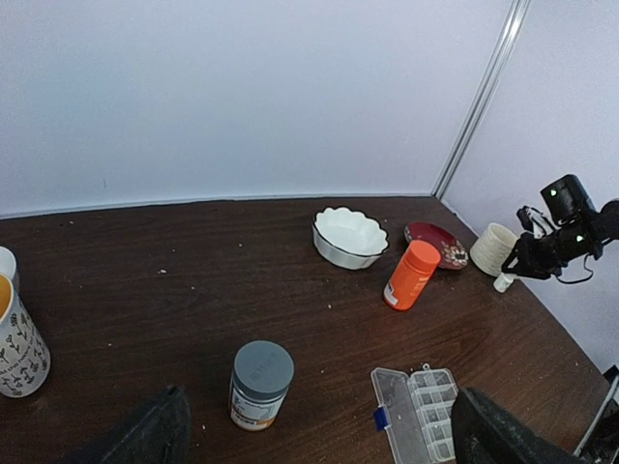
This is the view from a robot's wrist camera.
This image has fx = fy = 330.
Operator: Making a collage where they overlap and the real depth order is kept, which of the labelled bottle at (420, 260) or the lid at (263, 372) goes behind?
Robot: The labelled bottle.
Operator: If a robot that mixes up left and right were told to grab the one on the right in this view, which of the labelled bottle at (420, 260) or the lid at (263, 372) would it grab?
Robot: The lid.
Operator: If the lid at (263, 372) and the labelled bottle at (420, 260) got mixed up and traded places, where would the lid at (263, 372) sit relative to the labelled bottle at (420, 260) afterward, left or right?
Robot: Right.
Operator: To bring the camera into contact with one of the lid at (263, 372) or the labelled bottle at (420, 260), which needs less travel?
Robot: The lid.
